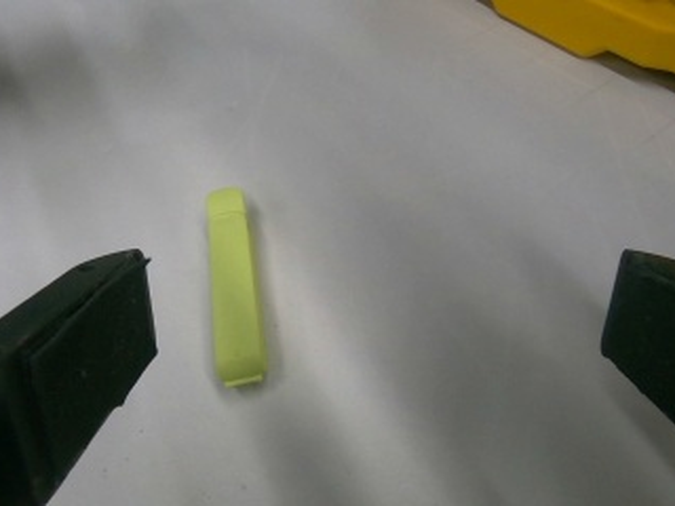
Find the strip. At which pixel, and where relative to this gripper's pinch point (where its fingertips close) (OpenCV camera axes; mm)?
[237,302], offset (-39, 8, 24)

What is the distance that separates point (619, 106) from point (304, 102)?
0.410 ft

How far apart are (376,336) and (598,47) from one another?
15.1cm

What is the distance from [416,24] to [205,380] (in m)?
0.187

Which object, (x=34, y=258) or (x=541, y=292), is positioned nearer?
(x=541, y=292)

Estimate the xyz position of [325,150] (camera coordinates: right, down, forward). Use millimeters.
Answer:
(-5, -40, 180)

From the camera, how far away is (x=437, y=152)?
0.568 feet

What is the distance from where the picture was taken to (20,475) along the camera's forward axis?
0.188 ft

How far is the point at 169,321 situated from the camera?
0.145 m

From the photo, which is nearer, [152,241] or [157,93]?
[152,241]

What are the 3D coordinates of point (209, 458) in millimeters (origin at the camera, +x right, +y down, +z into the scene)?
(-34, 55, 121)

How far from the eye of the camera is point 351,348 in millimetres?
134

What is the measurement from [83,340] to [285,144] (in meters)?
0.130

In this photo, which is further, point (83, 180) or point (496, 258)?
point (83, 180)

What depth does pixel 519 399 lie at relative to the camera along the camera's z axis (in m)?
0.121

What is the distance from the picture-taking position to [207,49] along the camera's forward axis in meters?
0.226

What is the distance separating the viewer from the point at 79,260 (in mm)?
162

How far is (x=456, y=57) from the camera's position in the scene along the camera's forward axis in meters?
0.202
